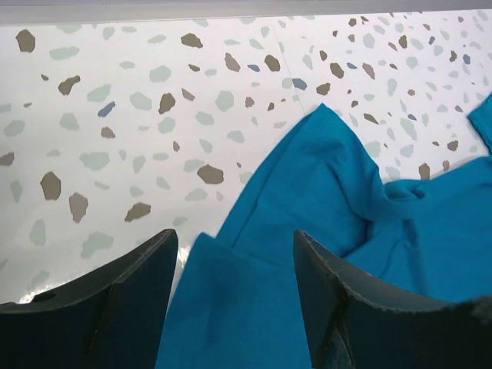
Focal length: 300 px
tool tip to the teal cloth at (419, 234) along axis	6.9 centimetres.
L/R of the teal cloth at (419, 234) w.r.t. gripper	Right.
